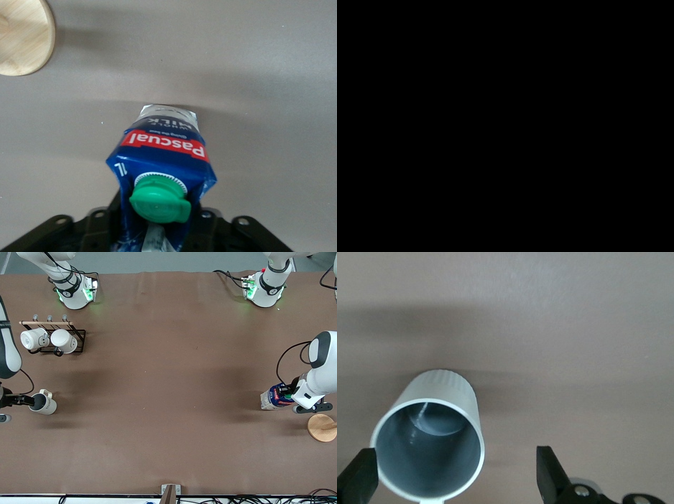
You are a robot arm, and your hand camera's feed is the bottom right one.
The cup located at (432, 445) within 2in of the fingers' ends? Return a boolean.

False

